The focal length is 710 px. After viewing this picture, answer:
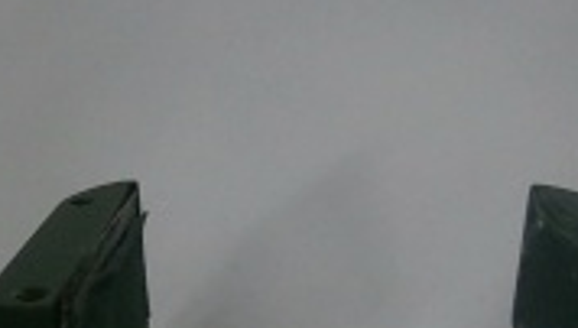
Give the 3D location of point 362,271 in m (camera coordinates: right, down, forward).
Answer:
(0.015, 0.022, 0.145)

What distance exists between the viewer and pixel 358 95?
0.532ft

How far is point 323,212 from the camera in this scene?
14.9 centimetres

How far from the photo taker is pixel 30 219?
0.455 feet

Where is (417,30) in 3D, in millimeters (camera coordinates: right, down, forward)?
(30, -31, 172)

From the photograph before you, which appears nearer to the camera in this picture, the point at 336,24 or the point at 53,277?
the point at 53,277

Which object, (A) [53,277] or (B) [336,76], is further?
(B) [336,76]

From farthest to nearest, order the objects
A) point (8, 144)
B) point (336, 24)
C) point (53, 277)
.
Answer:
1. point (336, 24)
2. point (8, 144)
3. point (53, 277)

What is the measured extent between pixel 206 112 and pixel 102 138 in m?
0.023

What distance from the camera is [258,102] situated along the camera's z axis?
6.20 inches

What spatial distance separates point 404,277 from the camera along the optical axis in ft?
0.480

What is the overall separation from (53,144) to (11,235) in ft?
0.069

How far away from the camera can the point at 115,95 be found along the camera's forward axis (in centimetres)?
15.3

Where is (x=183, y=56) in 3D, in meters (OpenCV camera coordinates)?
(-0.023, -0.023, 0.159)

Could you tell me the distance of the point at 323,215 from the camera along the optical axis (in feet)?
0.489

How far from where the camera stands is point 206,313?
13.7 cm

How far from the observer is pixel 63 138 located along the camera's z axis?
0.147 metres

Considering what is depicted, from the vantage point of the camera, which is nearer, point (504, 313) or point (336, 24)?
point (504, 313)

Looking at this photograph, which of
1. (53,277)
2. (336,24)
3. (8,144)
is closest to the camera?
(53,277)

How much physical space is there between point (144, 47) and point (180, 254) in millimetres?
48

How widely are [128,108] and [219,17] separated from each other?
0.031 m

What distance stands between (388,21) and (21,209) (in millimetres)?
93
